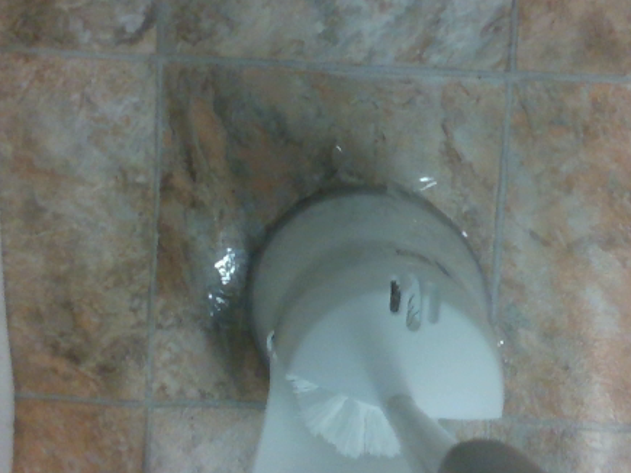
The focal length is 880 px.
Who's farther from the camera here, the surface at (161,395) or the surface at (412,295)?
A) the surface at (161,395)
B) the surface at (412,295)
A
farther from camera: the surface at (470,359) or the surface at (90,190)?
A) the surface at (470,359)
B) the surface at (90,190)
B
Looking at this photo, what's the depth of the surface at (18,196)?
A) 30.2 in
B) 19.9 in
B
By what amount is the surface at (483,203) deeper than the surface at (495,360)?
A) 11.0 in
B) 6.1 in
B
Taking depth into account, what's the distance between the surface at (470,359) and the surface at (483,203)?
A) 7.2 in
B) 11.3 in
A
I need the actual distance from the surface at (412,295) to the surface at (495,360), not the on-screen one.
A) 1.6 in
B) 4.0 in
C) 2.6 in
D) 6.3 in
A
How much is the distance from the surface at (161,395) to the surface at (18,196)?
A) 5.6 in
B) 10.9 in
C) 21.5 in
A
